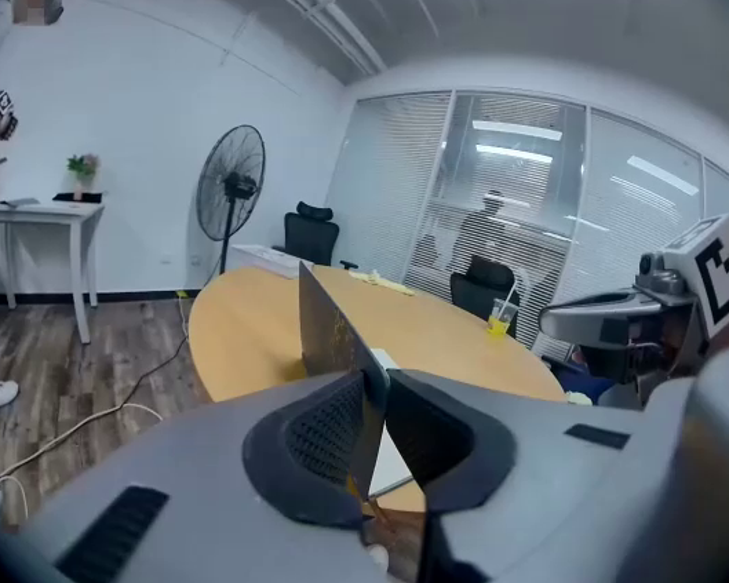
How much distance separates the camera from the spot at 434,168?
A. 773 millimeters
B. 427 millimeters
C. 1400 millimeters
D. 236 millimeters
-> C
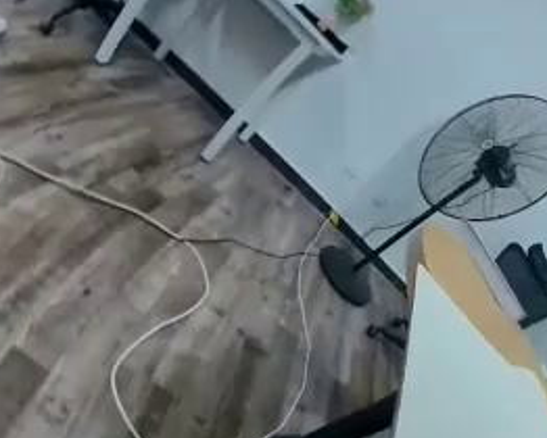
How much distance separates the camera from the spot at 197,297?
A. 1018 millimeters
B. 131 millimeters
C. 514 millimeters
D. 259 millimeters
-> A
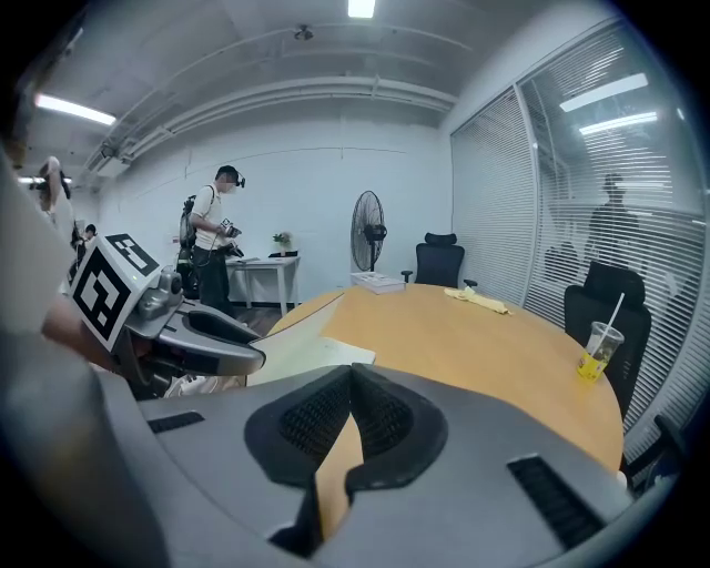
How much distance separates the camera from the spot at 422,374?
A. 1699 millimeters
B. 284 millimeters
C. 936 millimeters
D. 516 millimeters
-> B
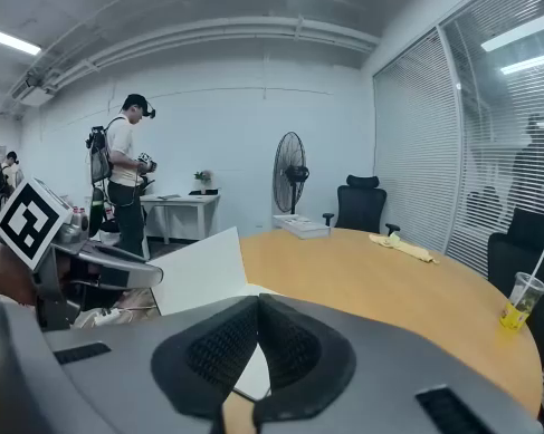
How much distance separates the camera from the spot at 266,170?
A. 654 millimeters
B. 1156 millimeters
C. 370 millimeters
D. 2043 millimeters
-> D
